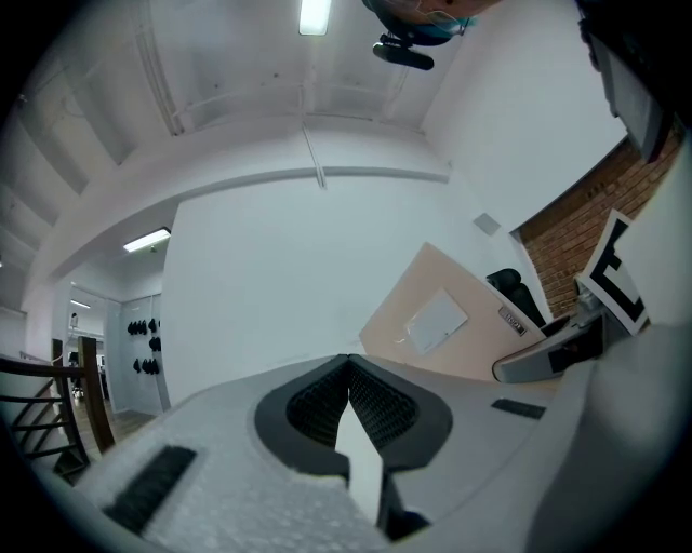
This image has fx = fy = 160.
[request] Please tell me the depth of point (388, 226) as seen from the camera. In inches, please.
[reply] 38.7 inches
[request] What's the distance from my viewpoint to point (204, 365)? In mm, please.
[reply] 548 millimetres
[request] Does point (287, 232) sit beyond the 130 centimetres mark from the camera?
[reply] No
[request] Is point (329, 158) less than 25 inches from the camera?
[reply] No
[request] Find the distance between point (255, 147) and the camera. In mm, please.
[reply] 1033 millimetres
